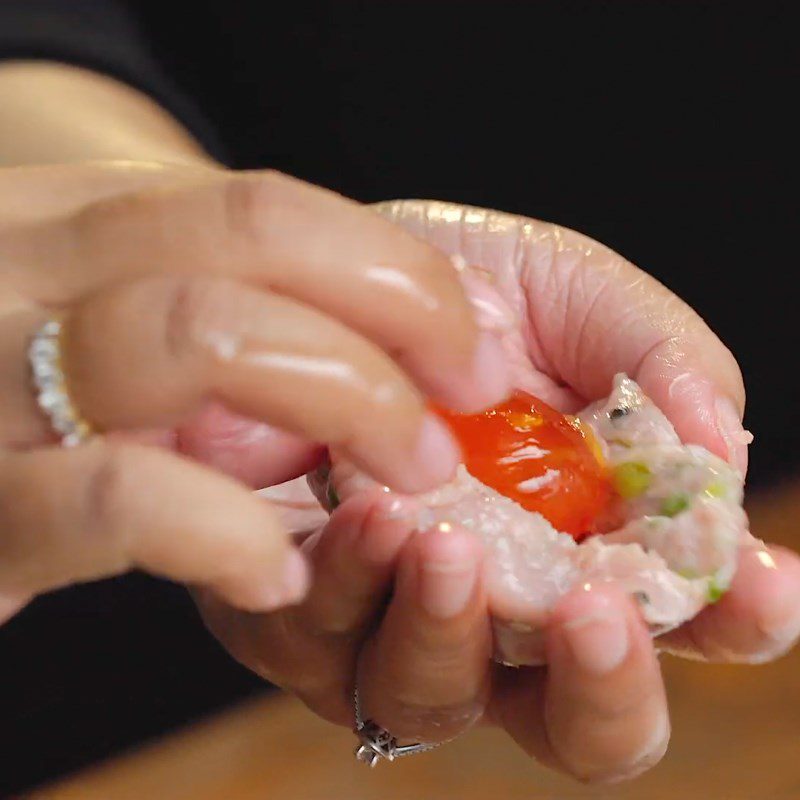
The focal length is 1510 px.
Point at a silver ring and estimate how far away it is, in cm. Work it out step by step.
Position in the image: (55, 386)
Endpoints: (39, 328), (72, 446)
Size in pixels = sqrt((72 - 39)^2 + (446 - 328)^2) = 123 px
Actual size ≈ 1.9 cm
Depth = focal length * actual size / size in pixels = 1510 * 1.9 / 123 = 23.3 cm
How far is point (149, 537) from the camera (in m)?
0.23
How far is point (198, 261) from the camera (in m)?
0.24
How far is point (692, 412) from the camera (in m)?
0.33
